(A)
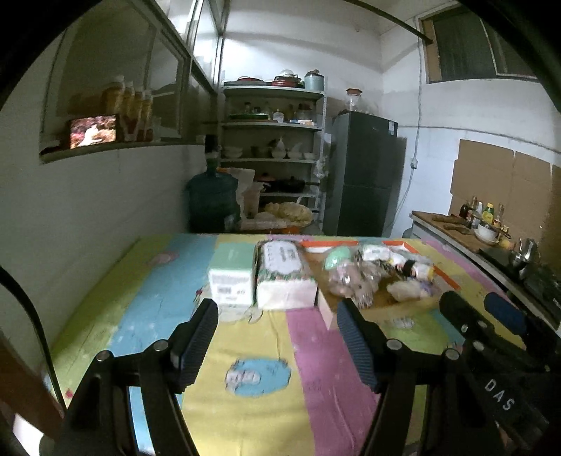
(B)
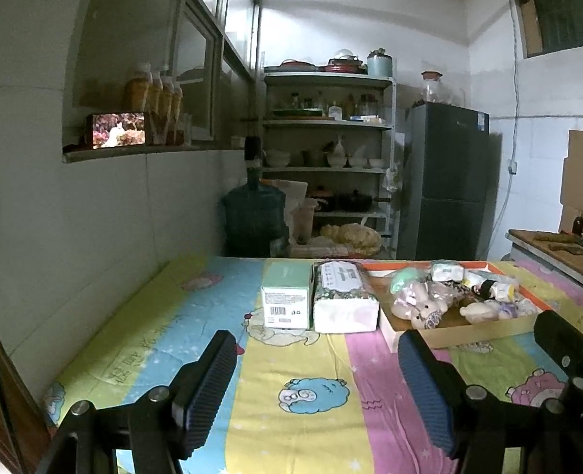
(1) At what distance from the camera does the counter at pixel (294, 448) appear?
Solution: 0.7 feet
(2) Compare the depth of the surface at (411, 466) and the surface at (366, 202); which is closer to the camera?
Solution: the surface at (411, 466)
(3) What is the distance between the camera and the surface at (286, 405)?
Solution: 0.8 feet
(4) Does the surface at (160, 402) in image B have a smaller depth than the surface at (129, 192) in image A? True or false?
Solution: true
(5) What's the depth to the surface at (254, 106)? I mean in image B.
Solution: 7.1 feet
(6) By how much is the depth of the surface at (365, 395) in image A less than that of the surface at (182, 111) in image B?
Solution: 1.8 feet
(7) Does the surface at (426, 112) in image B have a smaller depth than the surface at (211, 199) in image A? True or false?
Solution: false
